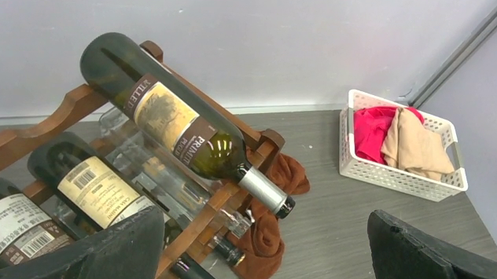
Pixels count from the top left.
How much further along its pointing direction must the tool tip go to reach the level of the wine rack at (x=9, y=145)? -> approx. 158 millimetres
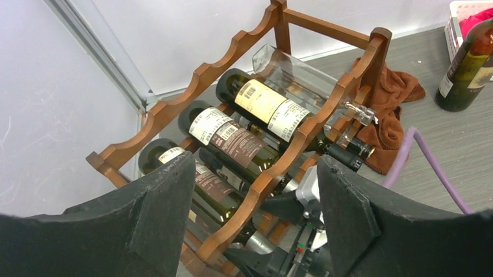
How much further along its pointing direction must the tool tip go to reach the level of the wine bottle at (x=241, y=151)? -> approx. 168 millimetres
